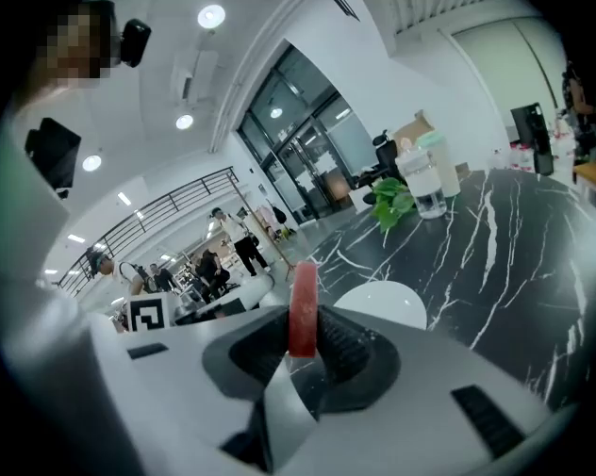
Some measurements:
**Could you estimate how far the surface at (387, 216) is from the camera?**
The camera is separated from the surface at (387, 216) by 39 cm.

**Could you estimate how far the surface at (282, 132) is from the camera?**
The camera is separated from the surface at (282, 132) by 345 cm.

**Could you estimate how far the surface at (182, 160) is from the camera?**
The camera is separated from the surface at (182, 160) by 380 cm.

**Could you estimate how far the surface at (188, 172) is from the camera?**
The camera is separated from the surface at (188, 172) by 391 cm.

**Could you estimate how far the surface at (341, 135) is from the camera?**
The camera is separated from the surface at (341, 135) by 277 cm.

**Could you estimate how far the surface at (349, 244) is from the camera?**
The camera is separated from the surface at (349, 244) by 45 cm.

